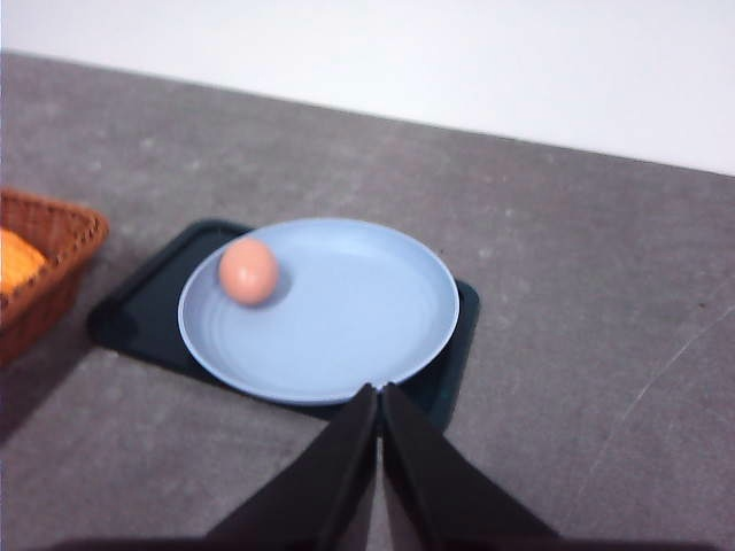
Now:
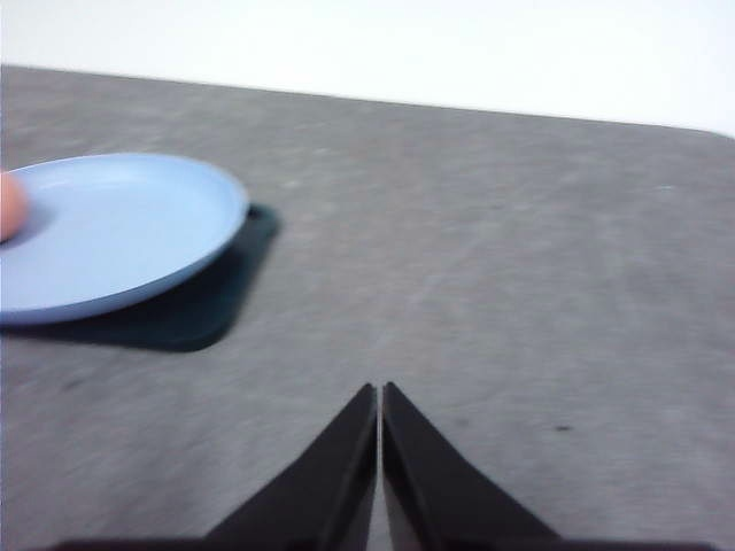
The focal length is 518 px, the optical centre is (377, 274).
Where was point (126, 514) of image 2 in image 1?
out of view
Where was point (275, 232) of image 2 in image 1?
[475, 314]
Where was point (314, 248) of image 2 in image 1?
[515, 337]
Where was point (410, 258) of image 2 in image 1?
[613, 363]
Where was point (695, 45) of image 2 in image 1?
out of view
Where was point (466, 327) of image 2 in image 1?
[679, 463]
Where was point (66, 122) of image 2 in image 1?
[280, 162]
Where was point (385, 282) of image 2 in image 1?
[590, 391]
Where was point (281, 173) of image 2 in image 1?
[475, 239]
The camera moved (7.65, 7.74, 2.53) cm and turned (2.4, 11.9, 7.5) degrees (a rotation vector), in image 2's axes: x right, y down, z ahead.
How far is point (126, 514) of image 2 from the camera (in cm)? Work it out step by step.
Same point in image 1: out of view, so can't triangulate
Estimated depth: about 21.1 cm
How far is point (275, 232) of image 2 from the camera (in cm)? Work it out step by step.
Same point in image 1: (475, 314)
Lens distortion: small
With the camera's turn undone = (475, 314) rotated by (-2.4, -11.9, -7.5) degrees = (372, 329)
Disparity in x = 372 - 275 = 97 px
Pixels from centre = 372 - 377 = -5 px
Depth = (focal length * move right - pixels from centre * move ahead) / disparity = (518 * 7.65 - (-5) * 2.53) / 97 = (3962.7 - (-12.65)) / 97 = 3975.35 / 97 = 41.0 cm
